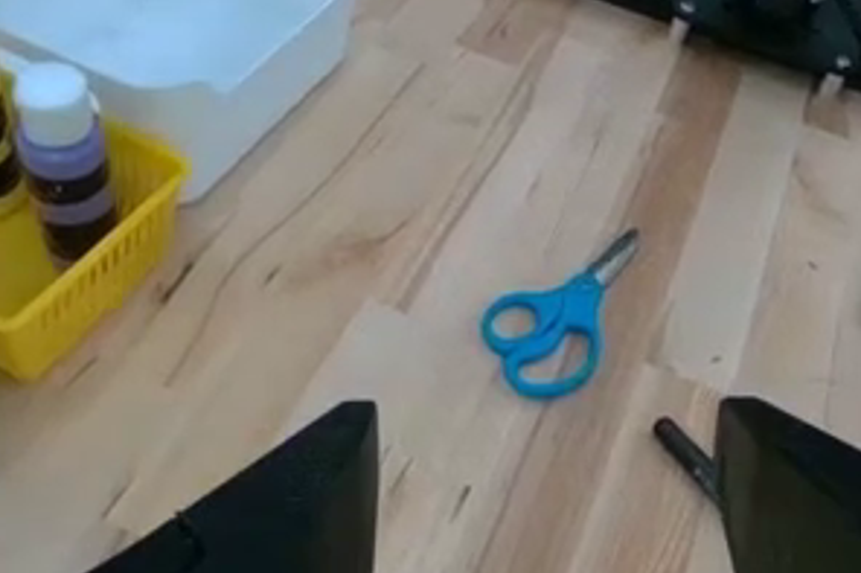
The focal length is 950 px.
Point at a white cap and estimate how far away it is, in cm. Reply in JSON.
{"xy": [47, 85], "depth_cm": 35.7}
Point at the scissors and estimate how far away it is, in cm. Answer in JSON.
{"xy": [565, 306], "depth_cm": 45.4}
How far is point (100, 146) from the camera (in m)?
0.381
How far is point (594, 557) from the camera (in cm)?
37.6
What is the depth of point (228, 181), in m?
0.482
